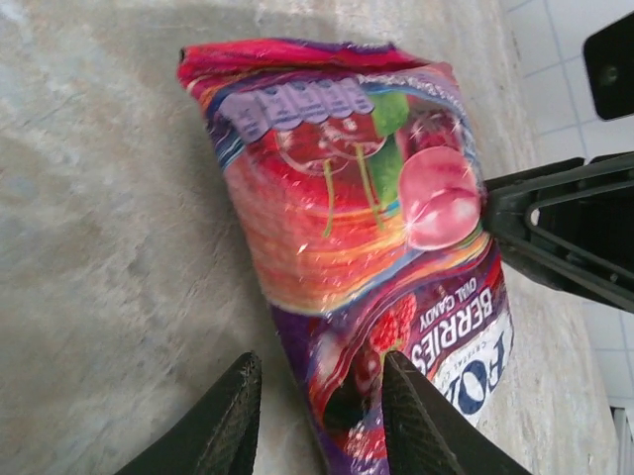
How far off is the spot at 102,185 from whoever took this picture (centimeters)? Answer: 8.1 centimetres
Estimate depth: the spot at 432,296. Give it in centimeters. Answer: 11.9 centimetres
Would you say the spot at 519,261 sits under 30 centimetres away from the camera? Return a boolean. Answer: True
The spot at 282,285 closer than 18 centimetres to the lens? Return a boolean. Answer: True
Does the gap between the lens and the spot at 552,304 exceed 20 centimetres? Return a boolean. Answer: True
